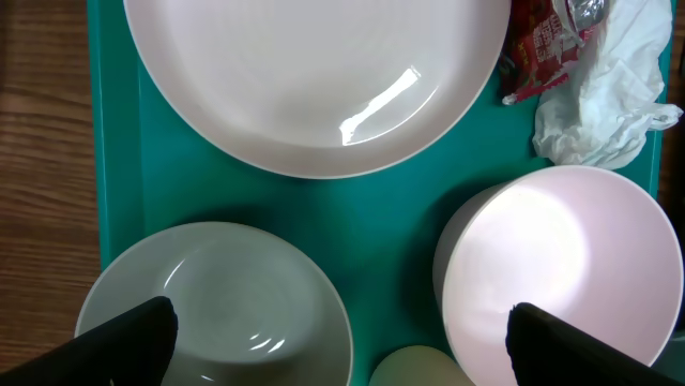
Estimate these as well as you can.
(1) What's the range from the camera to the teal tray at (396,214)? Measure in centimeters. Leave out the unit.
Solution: 19.8
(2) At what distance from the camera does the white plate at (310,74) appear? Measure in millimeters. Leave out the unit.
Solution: 185
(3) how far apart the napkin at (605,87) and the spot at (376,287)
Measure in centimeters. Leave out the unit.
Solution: 15.4
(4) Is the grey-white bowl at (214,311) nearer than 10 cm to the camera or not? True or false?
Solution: false
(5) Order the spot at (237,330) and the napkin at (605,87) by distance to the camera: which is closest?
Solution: napkin at (605,87)
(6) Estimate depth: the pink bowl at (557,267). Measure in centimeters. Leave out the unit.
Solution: 20.7
